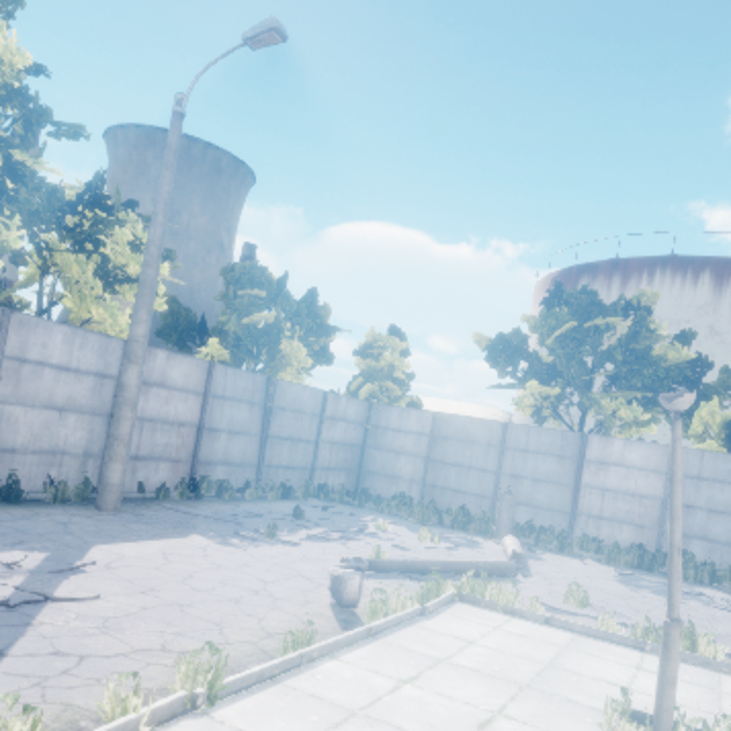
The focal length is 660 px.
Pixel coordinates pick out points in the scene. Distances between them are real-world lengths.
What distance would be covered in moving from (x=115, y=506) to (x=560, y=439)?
14694 mm

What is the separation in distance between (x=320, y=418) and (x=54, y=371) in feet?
33.8

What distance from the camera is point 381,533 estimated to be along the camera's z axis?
16.2m

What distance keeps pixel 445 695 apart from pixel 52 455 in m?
11.4

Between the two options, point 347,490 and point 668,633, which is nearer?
point 668,633

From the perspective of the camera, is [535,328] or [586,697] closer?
[586,697]

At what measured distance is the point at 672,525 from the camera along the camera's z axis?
17.6 ft

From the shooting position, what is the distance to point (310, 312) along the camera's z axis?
2673 centimetres

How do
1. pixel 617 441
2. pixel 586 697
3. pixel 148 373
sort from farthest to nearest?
pixel 617 441
pixel 148 373
pixel 586 697

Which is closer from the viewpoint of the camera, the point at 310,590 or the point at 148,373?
the point at 310,590

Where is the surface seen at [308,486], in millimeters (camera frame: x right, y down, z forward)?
(-1835, 4162, 22017)

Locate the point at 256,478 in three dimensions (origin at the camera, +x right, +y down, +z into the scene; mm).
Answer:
(-3325, 3653, 20822)

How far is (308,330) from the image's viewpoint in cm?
2592

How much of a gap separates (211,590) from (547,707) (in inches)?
190

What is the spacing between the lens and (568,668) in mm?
7695

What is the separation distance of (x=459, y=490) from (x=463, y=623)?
15.1 metres

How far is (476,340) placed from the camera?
2608 centimetres

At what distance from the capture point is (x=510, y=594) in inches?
398

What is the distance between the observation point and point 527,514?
889 inches

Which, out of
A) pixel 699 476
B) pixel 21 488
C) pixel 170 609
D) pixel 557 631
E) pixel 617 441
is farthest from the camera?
pixel 617 441

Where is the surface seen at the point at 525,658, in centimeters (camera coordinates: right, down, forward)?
(205, 375, 788)

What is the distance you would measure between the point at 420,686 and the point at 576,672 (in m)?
2.36

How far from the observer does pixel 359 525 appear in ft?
56.3
